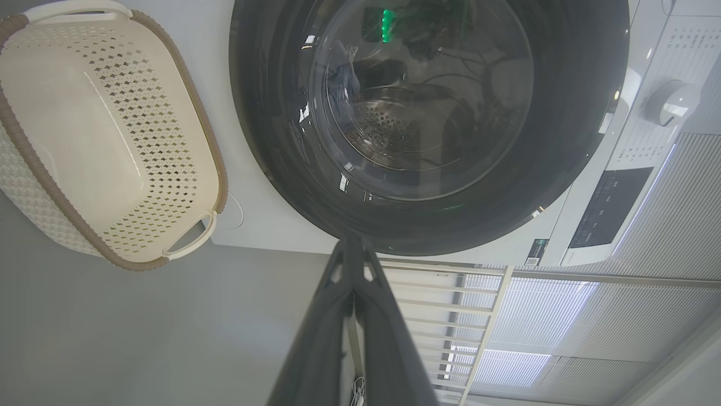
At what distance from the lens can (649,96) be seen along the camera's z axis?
29.3cm

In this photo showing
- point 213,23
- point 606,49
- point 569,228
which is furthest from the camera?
point 569,228

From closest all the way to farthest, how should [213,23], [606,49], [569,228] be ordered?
[606,49], [213,23], [569,228]

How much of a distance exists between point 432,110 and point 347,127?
0.122 metres

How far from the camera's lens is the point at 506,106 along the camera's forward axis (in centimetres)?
33.4

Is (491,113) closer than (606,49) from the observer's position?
No

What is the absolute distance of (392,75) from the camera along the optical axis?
0.357 meters

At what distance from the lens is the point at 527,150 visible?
344 mm

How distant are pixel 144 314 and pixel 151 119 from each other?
0.314 meters

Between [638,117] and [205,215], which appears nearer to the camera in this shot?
[638,117]

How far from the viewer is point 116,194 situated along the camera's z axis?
1.302ft

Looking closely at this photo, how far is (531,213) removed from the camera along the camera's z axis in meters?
0.363

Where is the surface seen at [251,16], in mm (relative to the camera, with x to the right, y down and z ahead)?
(-118, -196, 288)

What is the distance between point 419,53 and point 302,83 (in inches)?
5.95

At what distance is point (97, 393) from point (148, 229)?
0.241 metres

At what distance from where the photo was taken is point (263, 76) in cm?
32.2

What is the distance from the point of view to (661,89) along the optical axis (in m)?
0.286

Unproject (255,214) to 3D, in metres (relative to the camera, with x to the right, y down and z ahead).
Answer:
(-0.191, 0.031, 0.495)

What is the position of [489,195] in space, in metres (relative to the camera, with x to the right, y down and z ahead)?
(0.178, -0.002, 0.379)

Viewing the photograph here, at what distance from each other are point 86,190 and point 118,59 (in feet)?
0.593

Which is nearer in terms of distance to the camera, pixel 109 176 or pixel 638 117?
pixel 638 117

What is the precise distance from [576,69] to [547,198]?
0.502ft

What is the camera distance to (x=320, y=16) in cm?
30.4
